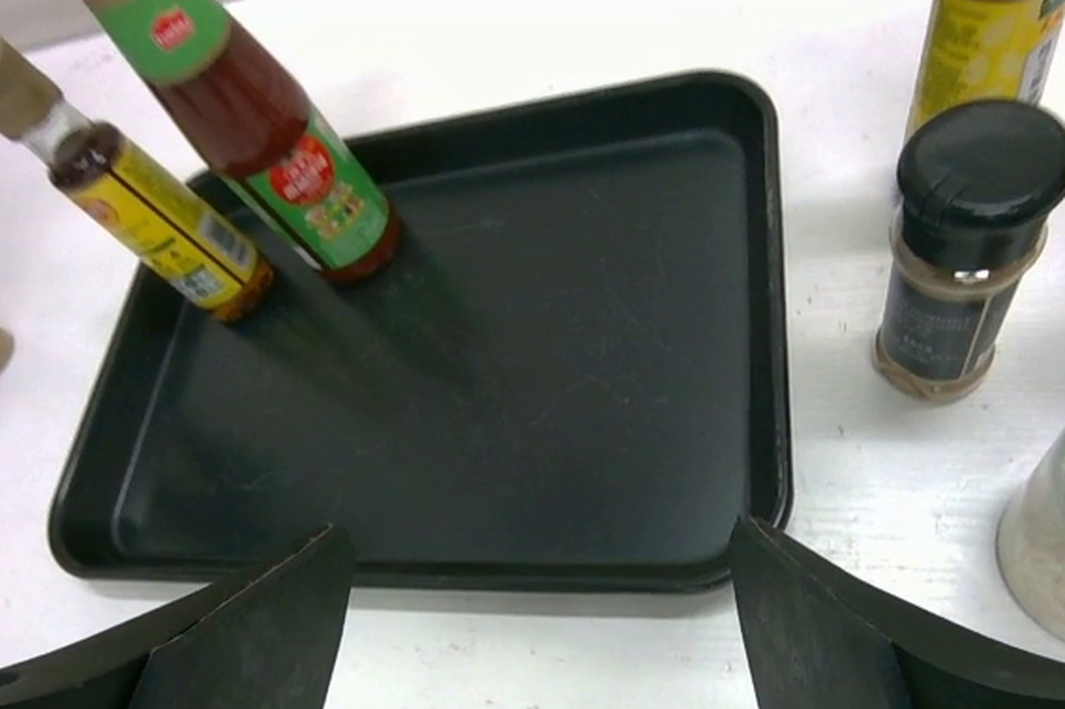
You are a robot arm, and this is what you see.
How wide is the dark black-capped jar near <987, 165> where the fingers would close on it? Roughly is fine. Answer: roughly 4 centimetres
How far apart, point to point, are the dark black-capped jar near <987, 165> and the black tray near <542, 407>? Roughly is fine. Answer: roughly 19 centimetres
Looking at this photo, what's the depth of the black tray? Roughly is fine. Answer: roughly 32 centimetres
